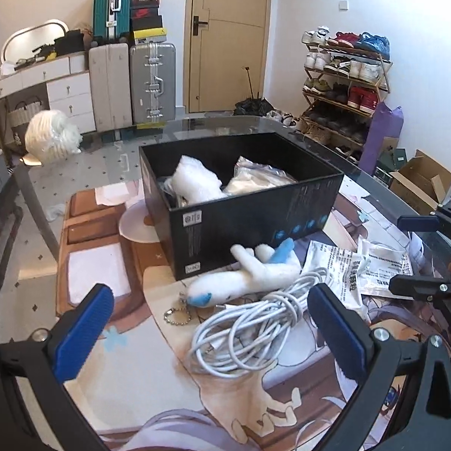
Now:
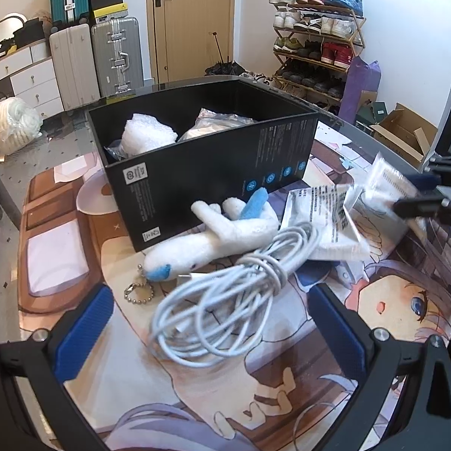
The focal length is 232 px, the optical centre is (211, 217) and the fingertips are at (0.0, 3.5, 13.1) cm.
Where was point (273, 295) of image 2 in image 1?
[291, 326]
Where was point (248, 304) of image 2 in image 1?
[270, 332]
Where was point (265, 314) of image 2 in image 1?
[282, 342]
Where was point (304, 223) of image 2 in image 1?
[320, 268]
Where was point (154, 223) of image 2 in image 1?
[197, 259]
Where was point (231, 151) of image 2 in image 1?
[268, 206]
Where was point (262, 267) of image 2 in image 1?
[284, 303]
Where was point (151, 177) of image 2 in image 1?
[203, 223]
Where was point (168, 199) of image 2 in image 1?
[211, 240]
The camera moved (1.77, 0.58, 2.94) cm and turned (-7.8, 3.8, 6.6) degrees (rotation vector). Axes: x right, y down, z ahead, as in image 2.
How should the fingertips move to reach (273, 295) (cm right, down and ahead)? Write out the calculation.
In image 1: (291, 326)
Lens distortion: too large to triangulate
Estimated depth ~ 12.4 cm
Right of the camera ~ 3.6 cm
Down from the camera ~ 4.5 cm
Offset = (right, down, depth) - fingertips = (3.6, 4.5, 12.4) - (0.0, 3.5, 13.1) = (3.6, 1.0, -0.7) cm
Would closing now pinch that exact spot? maybe
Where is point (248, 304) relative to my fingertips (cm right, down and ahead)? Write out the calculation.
In image 1: (270, 332)
Lens distortion: too large to triangulate
Estimated depth ~ 11.9 cm
Right of the camera ~ 2.0 cm
Down from the camera ~ 4.7 cm
Offset = (right, down, depth) - fingertips = (2.0, 4.7, 11.9) - (0.0, 3.5, 13.1) = (2.0, 1.2, -1.2) cm
Would closing now pinch that exact spot? maybe
